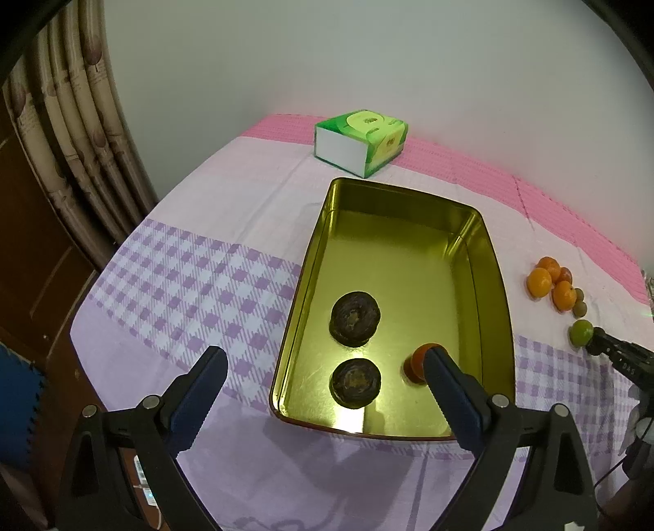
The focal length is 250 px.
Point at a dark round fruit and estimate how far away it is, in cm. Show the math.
Pixel: (355, 312)
Edges: (332, 310), (376, 326)
Size in pixels = √((376 − 332)² + (326 − 310)²) = 47 px
True size ≈ 3.7 cm
Distance = focal length × true size / size in pixels = 250 × 3.7 / 47 = 19.7 cm
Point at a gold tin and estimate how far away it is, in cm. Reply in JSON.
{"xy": [419, 251], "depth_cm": 26.1}
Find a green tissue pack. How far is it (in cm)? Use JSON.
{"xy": [359, 141], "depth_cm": 29.8}
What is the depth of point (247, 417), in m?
0.165
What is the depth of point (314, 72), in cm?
39.1
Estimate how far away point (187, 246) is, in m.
0.255
